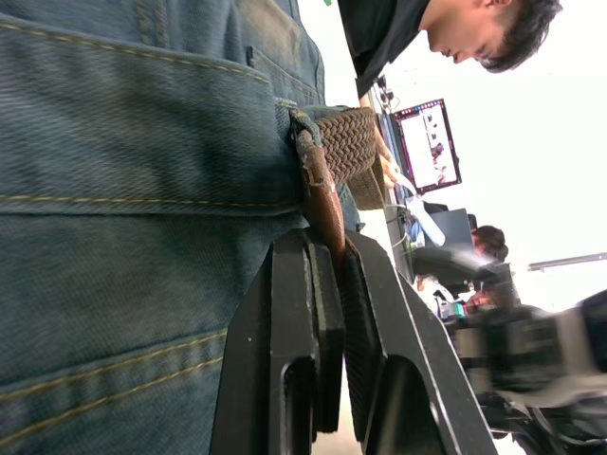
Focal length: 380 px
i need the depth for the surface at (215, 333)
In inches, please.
4.3
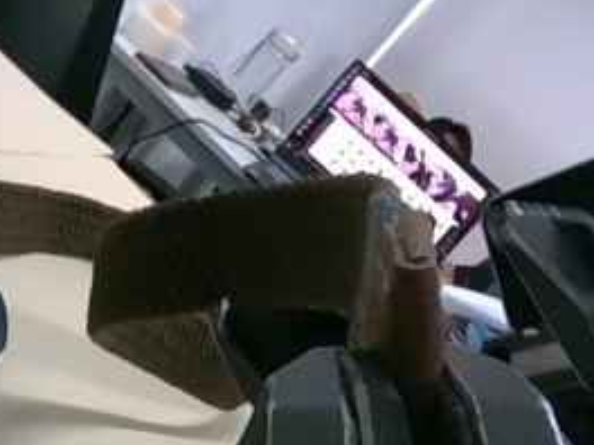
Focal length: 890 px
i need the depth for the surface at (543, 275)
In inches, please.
5.9
